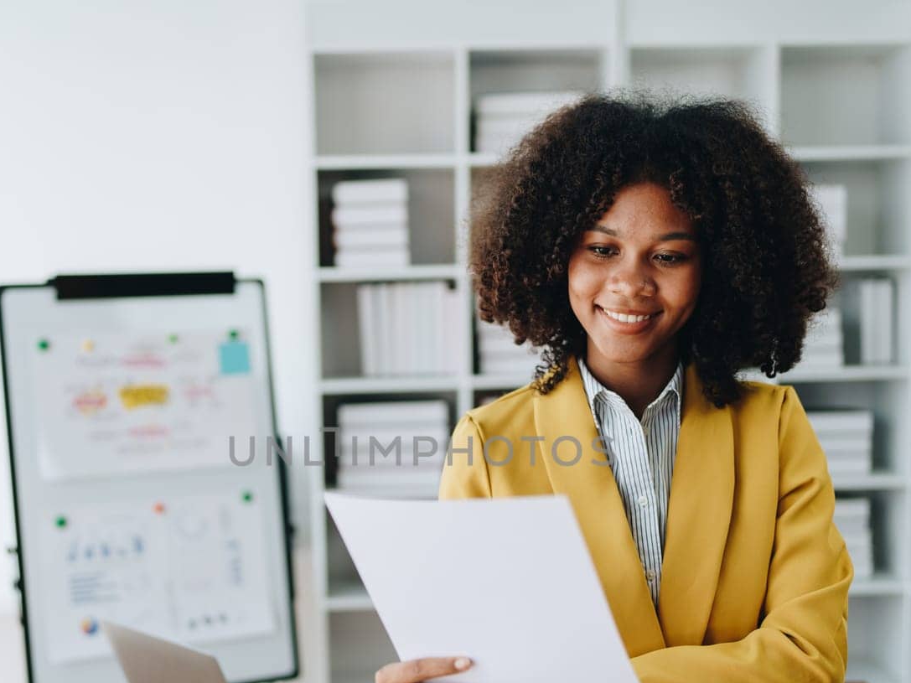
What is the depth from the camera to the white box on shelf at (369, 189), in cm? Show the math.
Edge pixels: (331, 192), (408, 189)
Actual size across the line of sight ~ 21.9 cm
Size in the image = sqrt((408 - 331)**2 + (192 - 189)**2) = 77 px
Focal length ~ 1090 px
Distance = focal length * actual size / size in the image = 1090 * 21.9 / 77 = 310.0 cm
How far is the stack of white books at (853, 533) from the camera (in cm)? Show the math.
Edge pixels: (852, 497), (857, 580)
Actual size across the line of sight ~ 24.7 cm
Size in the image = sqrt((857 - 852)**2 + (580 - 497)**2) = 83 px
Distance = focal length * actual size / size in the image = 1090 * 24.7 / 83 = 324.4 cm
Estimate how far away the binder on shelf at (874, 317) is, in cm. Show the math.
Edge pixels: (876, 278), (876, 365)
Actual size across the line of sight ~ 25.9 cm
Size in the image = 365 - 278 = 87 px
Distance = focal length * actual size / size in the image = 1090 * 25.9 / 87 = 324.5 cm
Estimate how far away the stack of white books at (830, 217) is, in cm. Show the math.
Edge pixels: (818, 184), (841, 259)
Actual size across the line of sight ~ 22.3 cm
Size in the image = sqrt((841 - 818)**2 + (259 - 184)**2) = 78 px
Distance = focal length * actual size / size in the image = 1090 * 22.3 / 78 = 311.6 cm
